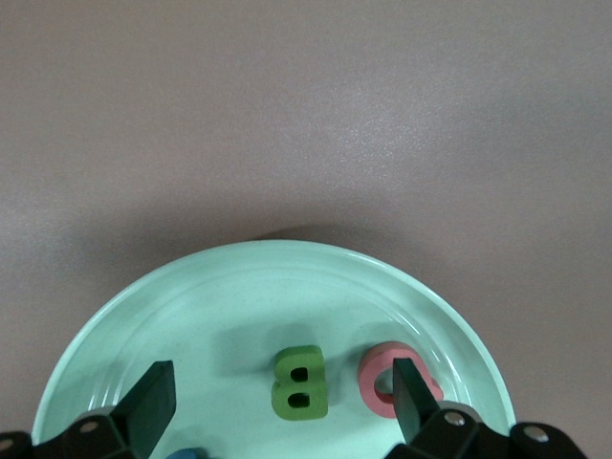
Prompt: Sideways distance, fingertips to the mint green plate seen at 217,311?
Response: left by 2.9cm

